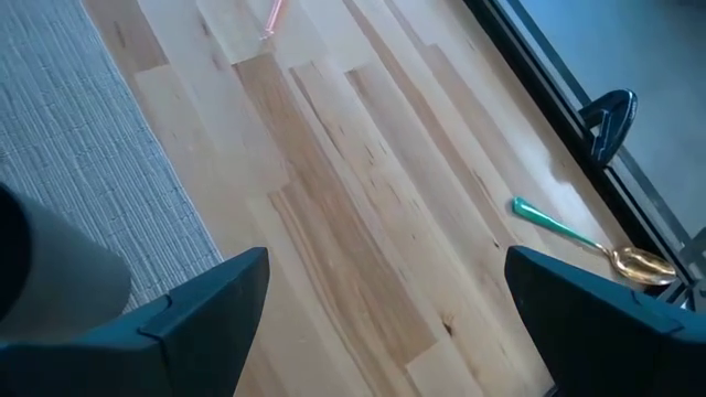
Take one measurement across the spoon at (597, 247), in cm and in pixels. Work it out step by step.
Real size ≈ 17.0 cm
Endpoints: (514, 212), (675, 281)
Apparent size = √((675 − 514)² + (281 − 212)²) = 175 px
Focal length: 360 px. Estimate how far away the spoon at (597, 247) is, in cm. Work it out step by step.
Distance from the camera = focal length × real size / apparent size = 360 × 17.0 / 175 = 35.0 cm
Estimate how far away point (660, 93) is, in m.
1.660
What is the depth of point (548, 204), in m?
0.356
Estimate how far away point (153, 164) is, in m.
0.268
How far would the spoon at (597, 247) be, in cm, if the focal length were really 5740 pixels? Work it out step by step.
Distance from the camera = focal length × real size / apparent size = 5740 × 17.0 / 175 = 557.6 cm
